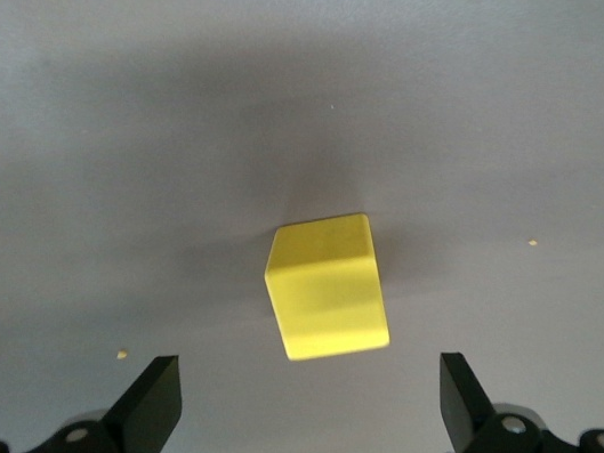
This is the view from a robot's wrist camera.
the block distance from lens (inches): 8
